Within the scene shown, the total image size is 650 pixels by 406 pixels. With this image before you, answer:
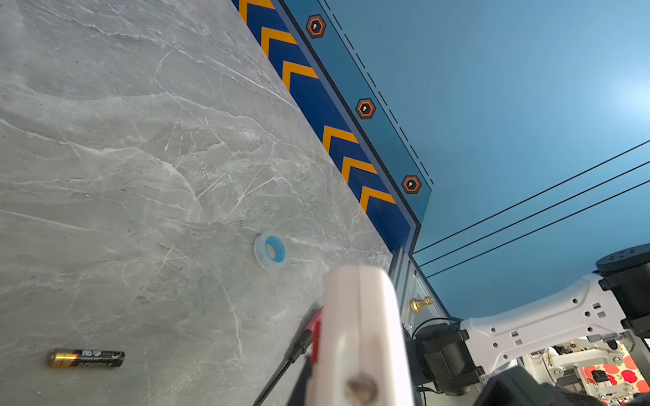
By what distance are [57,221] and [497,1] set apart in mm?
710

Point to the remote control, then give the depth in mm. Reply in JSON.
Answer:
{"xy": [359, 357], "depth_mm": 55}

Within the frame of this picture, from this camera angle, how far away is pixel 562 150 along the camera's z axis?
61.6 cm

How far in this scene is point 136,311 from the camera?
0.298m

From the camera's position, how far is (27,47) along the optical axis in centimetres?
32.1

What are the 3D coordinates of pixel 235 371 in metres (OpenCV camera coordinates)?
(-0.089, 0.157, 0.344)

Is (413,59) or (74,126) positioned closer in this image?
(74,126)

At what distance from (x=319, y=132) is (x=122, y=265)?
549 mm

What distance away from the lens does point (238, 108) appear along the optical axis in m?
0.531

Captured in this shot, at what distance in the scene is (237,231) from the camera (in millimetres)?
421

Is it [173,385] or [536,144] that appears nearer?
[173,385]

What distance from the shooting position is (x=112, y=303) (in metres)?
0.288

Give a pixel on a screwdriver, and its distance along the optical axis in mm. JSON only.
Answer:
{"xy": [289, 359], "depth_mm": 397}

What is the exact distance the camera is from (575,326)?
397mm

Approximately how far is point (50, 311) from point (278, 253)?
0.243 meters

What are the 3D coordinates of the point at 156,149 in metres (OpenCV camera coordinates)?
(-0.187, -0.058, 0.382)

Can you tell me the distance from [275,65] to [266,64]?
10.1cm

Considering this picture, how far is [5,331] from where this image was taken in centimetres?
23.5

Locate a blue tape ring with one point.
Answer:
(270, 248)
